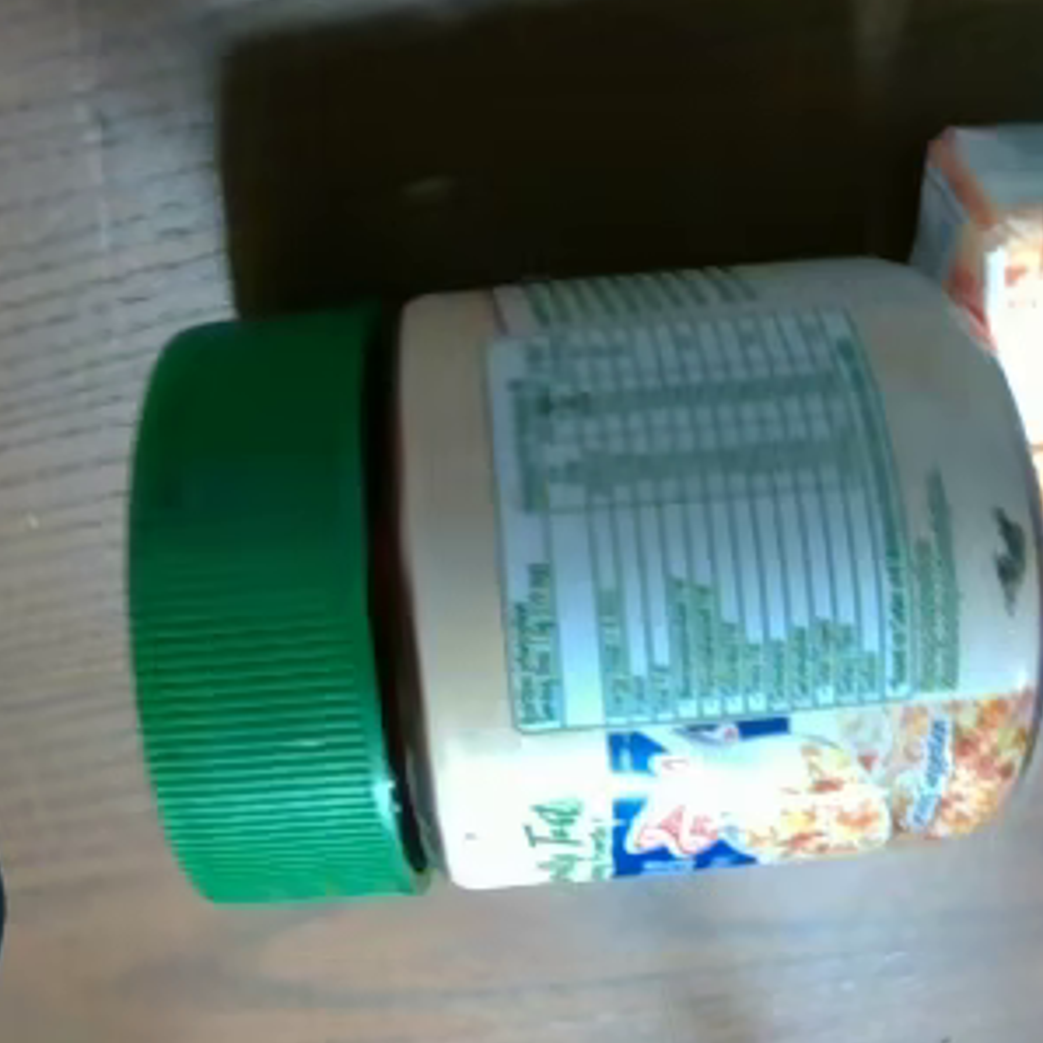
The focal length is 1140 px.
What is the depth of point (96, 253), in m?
0.14
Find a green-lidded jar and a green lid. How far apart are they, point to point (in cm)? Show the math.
Green-lidded jar: pixel (593, 551), depth ≈ 10.0 cm
Green lid: pixel (250, 516), depth ≈ 10.4 cm
Difference in the image plane ≈ 3.1 cm
Depth difference = 10.4 - 10.0 = 0.4 cm
Distance = sqrt(difference in the image plane^2 + depth difference^2) = sqrt(3.1^2 + 0.4^2) = 3.1 cm
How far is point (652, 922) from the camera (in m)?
0.24
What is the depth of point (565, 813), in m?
0.10
